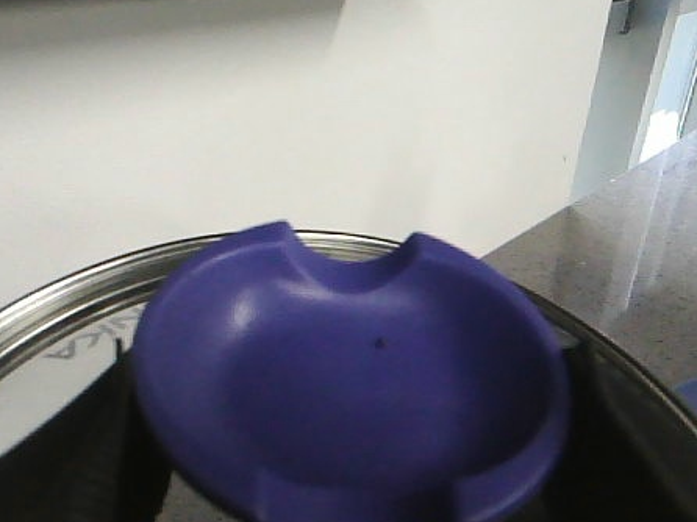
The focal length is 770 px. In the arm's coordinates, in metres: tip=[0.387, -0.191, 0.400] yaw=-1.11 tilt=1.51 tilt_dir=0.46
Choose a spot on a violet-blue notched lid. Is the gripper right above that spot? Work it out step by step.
Violet-blue notched lid: pixel (374, 407)
Going straight down, the gripper lands at: (360, 395)
Offset right in the image ≈ 0.002 m
Offset up in the image ≈ -0.005 m
Image right, in the arm's axes = (cos(yaw), sin(yaw)) = (cos(-1.11), sin(-1.11)) = (0.445, -0.896)
Image up, in the arm's axes = (-sin(yaw), cos(yaw)) = (0.896, 0.445)
Move = offset right · image right + offset up · image up = 0.002 · (0.445, -0.896) + (-0.005) · (0.896, 0.445) = (-0.004, -0.004) m
New position = tip + move = (0.387, -0.191) + (-0.004, -0.004) = (0.383, -0.195) m
Distance to move = √((-0.004)² + (-0.004)²) = 0.006 m
Lined up (within 0.02 m)? 0.006 < 0.02, so yes
